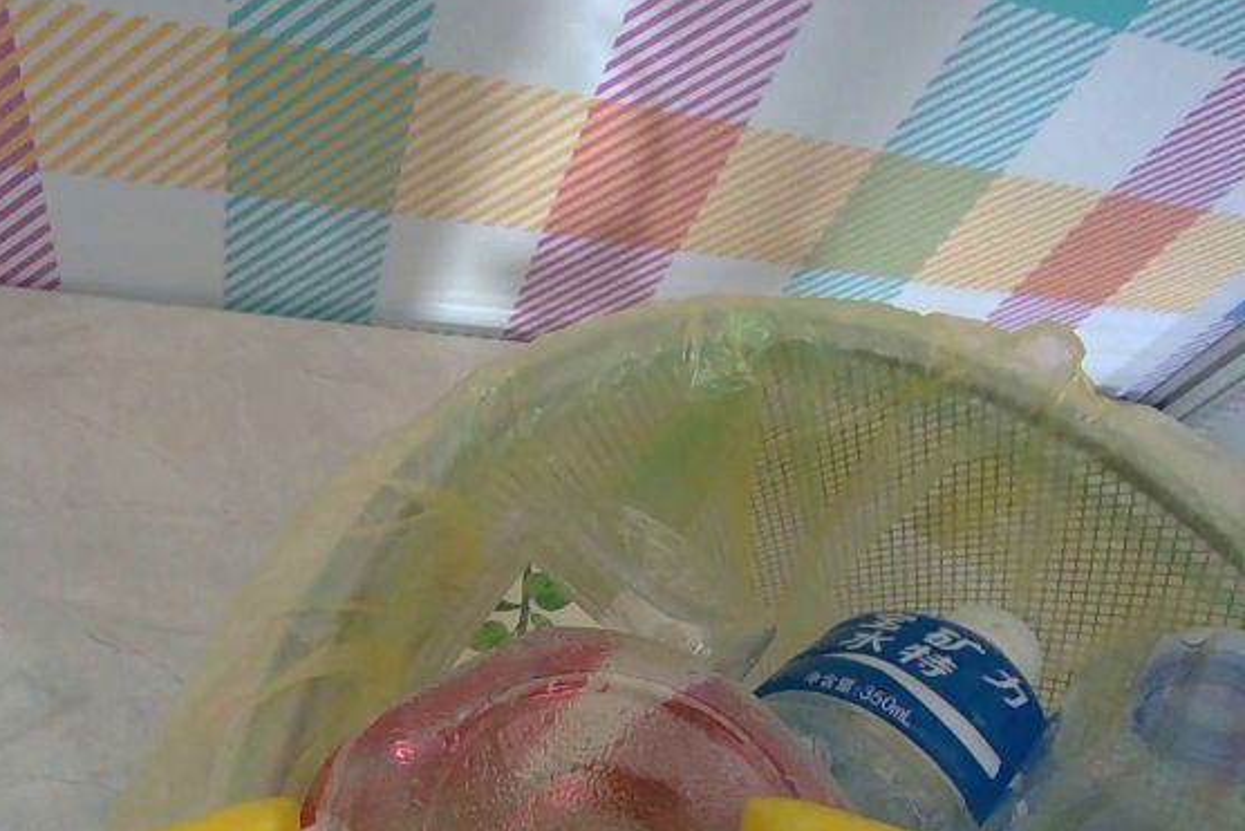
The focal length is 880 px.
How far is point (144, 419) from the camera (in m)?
0.461
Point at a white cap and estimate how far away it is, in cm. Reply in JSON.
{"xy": [1013, 630], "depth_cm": 24.0}
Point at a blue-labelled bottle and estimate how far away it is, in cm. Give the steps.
Pixel: (919, 708)
Endpoints: (853, 618), (1006, 790)
Size in pixels = sqrt((1006 - 853)**2 + (790 - 618)**2) = 230 px
Physical size ~ 5.6 cm
Depth = focal length * physical size / size in pixels = 880 * 5.6 / 230 = 21.4 cm
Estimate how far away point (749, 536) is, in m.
0.258
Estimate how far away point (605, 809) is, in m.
0.109
